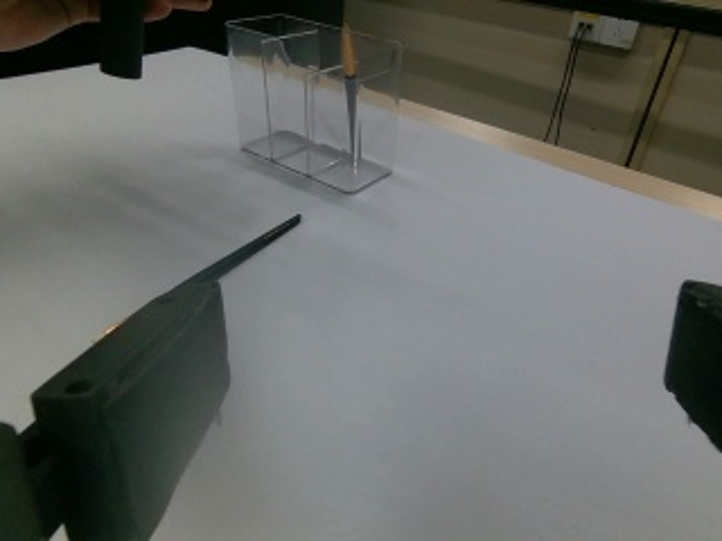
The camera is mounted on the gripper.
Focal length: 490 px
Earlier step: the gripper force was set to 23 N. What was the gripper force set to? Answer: The gripper force was set to 23 N.
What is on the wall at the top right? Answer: A white power outlet
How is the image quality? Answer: Dim and somewhat blurry
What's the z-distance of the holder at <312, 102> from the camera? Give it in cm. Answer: 34.8 centimeters.
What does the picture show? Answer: Dark gripper jaws are over a pale table with a slender dark stick lying on it and a clear divided container holding a brush-like item, with part of a hand at the top left.
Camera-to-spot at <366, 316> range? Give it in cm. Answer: 26.4 centimeters.
